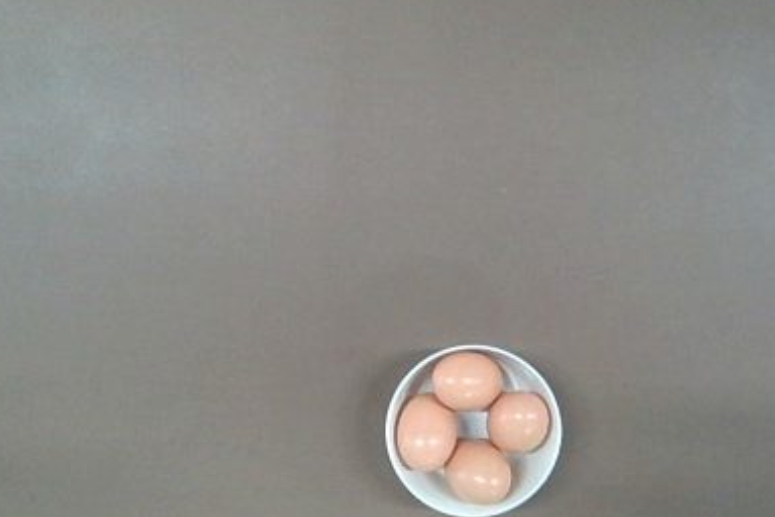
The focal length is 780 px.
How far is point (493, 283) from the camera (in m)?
0.566
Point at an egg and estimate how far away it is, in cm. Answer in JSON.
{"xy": [467, 376], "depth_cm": 52.3}
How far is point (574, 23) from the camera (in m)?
0.555
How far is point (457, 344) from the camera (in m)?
0.569
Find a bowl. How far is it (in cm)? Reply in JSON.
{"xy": [529, 467], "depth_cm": 53.4}
